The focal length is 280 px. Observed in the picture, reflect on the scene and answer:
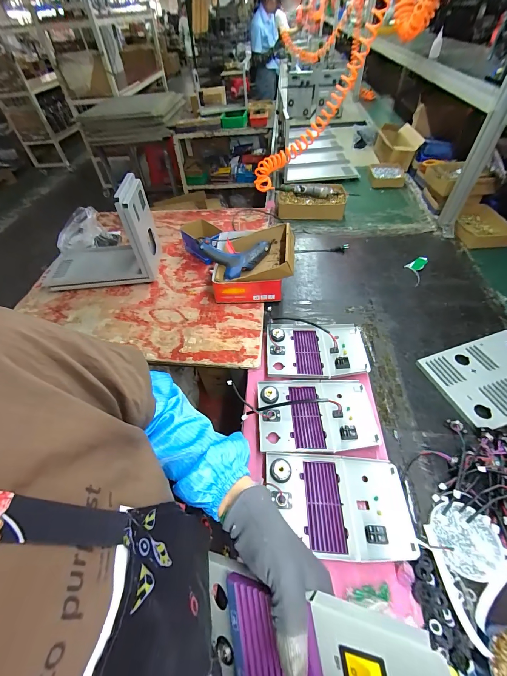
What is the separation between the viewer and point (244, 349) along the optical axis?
747 mm

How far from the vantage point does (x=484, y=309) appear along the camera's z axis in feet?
2.674

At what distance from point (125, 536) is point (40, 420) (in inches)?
4.12

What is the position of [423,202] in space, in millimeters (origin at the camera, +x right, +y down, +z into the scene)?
(733, -595, 1209)

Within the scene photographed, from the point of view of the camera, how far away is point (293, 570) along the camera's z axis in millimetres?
254

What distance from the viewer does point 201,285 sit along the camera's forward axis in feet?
3.007

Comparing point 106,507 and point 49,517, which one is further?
point 106,507

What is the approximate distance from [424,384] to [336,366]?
0.660ft

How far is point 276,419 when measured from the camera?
0.622 meters

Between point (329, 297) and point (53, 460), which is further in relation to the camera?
point (329, 297)

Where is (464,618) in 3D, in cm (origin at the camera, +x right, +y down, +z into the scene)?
(29.3, 38.6, 45.5)

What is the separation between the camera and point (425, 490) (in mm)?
561

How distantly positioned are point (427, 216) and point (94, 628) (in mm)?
1412

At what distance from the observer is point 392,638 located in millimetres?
229

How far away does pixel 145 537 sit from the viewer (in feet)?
0.753

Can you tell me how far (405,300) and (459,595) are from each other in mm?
633

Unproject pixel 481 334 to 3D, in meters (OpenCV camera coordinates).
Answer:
(0.583, -0.018, 0.762)

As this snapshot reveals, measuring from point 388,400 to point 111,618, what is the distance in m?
0.619

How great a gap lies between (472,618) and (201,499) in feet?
1.441

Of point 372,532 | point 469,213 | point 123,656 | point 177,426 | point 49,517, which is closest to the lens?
point 49,517

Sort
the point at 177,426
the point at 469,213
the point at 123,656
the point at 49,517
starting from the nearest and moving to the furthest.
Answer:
the point at 49,517 < the point at 123,656 < the point at 177,426 < the point at 469,213

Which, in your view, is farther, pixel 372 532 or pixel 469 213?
pixel 469 213

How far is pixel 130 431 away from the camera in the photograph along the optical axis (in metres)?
0.262
